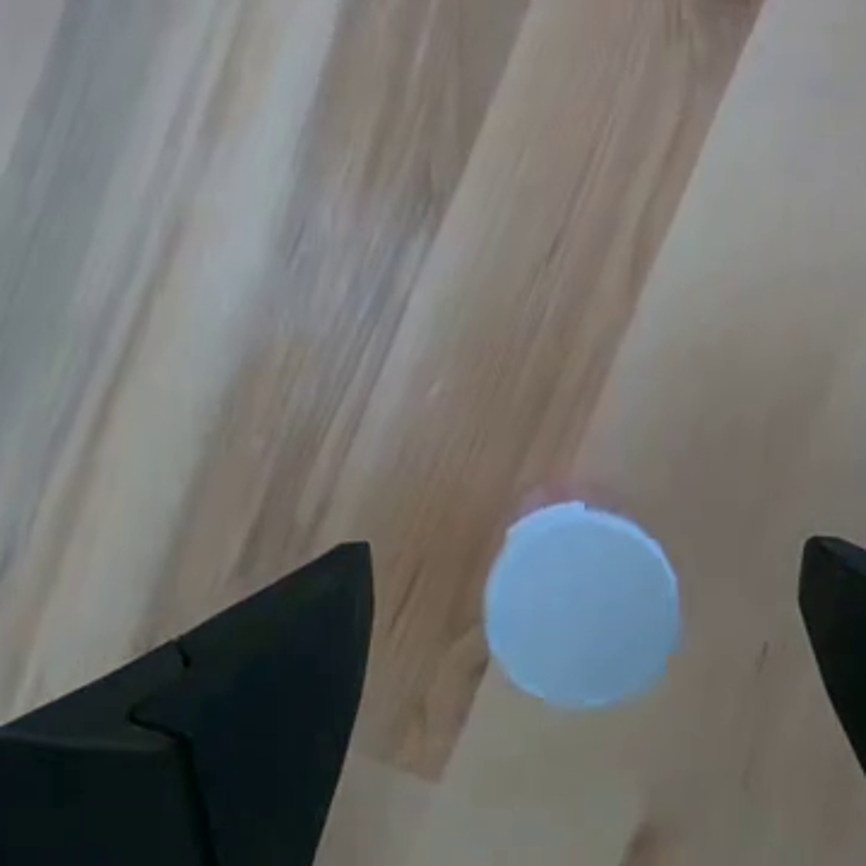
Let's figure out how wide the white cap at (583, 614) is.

~2.8cm

